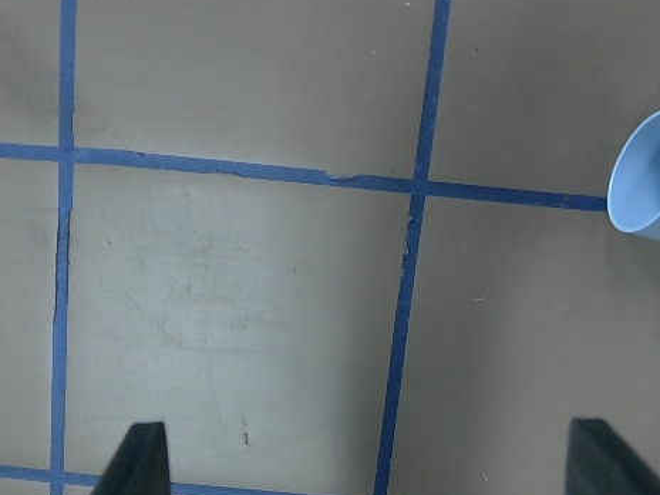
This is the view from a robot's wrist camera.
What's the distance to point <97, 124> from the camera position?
Approximately 446 mm.
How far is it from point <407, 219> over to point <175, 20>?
201 mm or so.
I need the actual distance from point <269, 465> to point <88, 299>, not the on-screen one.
Around 177 mm.
